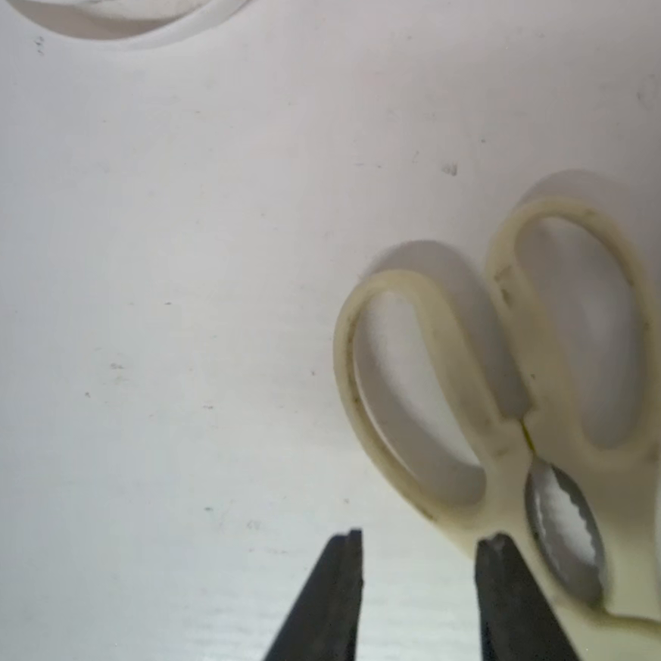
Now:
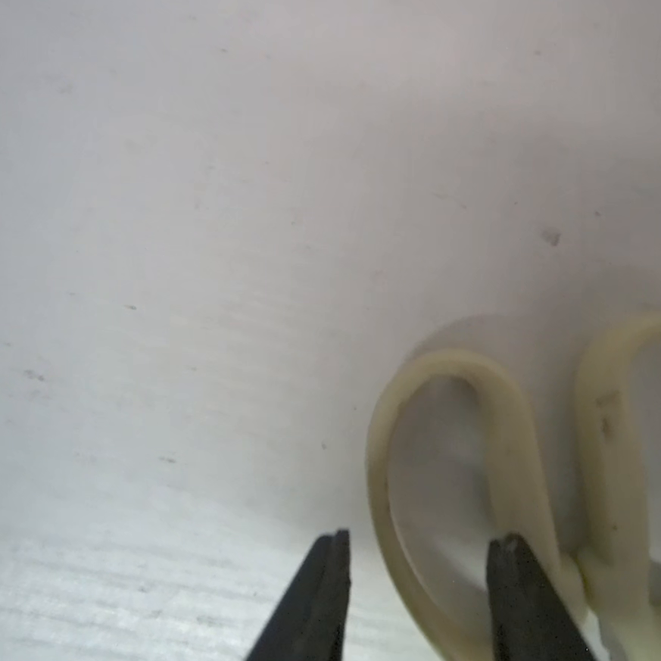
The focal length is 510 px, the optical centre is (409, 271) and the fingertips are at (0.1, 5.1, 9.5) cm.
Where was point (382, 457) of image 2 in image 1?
[346, 362]
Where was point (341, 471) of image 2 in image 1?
[327, 389]
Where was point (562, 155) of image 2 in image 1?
[444, 104]
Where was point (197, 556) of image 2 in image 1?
[240, 477]
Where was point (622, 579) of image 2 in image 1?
[550, 419]
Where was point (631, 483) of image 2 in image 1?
[538, 336]
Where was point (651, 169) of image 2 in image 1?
[517, 92]
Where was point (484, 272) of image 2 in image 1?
[402, 209]
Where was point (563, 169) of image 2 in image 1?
[448, 115]
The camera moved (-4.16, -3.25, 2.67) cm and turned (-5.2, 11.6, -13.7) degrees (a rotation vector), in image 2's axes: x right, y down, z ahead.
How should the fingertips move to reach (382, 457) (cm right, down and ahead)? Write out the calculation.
Same point in image 1: (346, 362)
Lens distortion: small
With the camera's turn undone = (346, 362) rotated by (5.2, -11.6, 13.7) degrees = (224, 288)
Disparity in y = 288 − 457 = -169 px
Pixels from centre = 288 − 271 = 17 px
Depth = (focal length × move down − pixels from centre × move ahead) ÷ disparity = (510 × (-3.25) − 17 × 2.67) ÷ (-169) = (-1657.5 − 45.39) ÷ (-169) = -1702.89 ÷ (-169) = 10.1 cm
Right of the camera ≈ -0.5 cm
Down from the camera ≈ 3.4 cm
From the fingertips = (right, down, depth) − fingertips = (-0.5, 3.4, 10.1) − (0.1, 5.1, 9.5) = (-0.6, -1.7, 0.6) cm
Would the fingertips close on that exact spot? maybe
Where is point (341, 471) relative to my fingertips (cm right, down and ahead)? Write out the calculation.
Same point in image 1: (327, 389)
Lens distortion: small
With the camera's turn undone = (327, 389) rotated by (5.2, -11.6, 13.7) degrees = (197, 311)
Disparity in y = 311 − 471 = -160 px
Pixels from centre = 311 − 271 = 40 px
Depth = (focal length × move down − pixels from centre × move ahead) ÷ disparity = (510 × (-3.25) − 40 × 2.67) ÷ (-160) = (-1657.5 − 106.8) ÷ (-160) = -1764.3 ÷ (-160) = 11.0 cm
Right of the camera ≈ -1.5 cm
Down from the camera ≈ 4.1 cm
From the fingertips = (right, down, depth) − fingertips = (-1.5, 4.1, 11.0) − (0.1, 5.1, 9.5) = (-1.6, -1.0, 1.5) cm
Would the fingertips close on that exact spot? no
